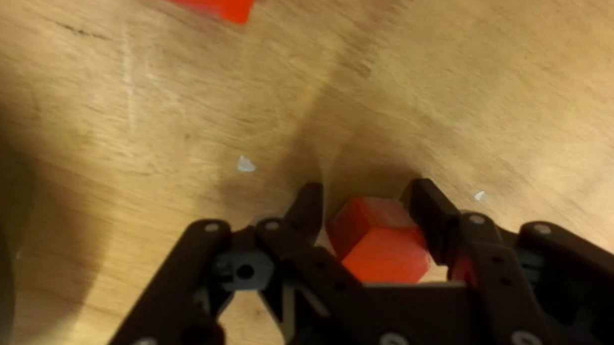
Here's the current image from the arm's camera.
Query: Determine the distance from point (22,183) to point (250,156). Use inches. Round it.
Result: 3 in.
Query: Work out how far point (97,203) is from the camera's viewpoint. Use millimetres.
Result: 145 mm.
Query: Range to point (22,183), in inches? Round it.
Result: 5 in.
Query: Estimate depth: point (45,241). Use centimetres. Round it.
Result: 15 cm.
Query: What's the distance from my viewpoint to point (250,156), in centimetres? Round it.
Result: 15 cm.
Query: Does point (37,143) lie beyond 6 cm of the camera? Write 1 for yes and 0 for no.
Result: 1
